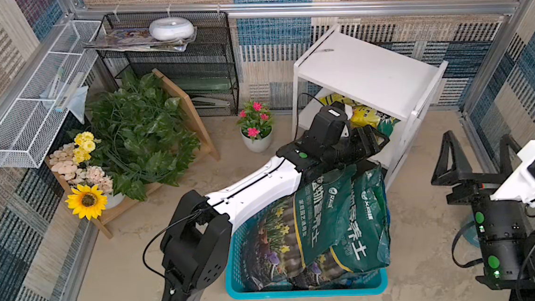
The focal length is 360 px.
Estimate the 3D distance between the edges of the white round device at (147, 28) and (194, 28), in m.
0.115
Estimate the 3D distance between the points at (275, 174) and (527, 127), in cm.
77.3
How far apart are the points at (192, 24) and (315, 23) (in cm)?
34.3
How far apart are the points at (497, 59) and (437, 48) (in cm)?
18.8
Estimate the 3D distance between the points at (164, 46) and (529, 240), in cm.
76.8
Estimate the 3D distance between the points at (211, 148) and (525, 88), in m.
0.891
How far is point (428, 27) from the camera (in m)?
1.035
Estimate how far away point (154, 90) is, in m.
0.900
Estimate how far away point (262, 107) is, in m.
0.987
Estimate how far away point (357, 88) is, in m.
0.801
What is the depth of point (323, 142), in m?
0.680
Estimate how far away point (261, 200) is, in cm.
58.8
